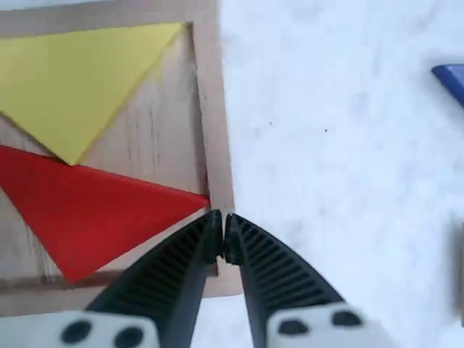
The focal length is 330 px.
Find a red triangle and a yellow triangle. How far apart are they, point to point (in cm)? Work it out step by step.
Red triangle: at (89, 214), depth: about 14.4 cm
Yellow triangle: at (67, 83), depth: about 13.7 cm
Difference across the image: about 5.6 cm
Depth difference = 14.4 - 13.7 = 0.7 cm
Straight-line distance = sqrt(difference across the image^2 + depth difference^2) = sqrt(5.6^2 + 0.7^2) = 5.6 cm
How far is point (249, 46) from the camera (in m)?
0.147
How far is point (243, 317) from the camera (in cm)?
15.8
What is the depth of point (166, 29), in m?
0.136
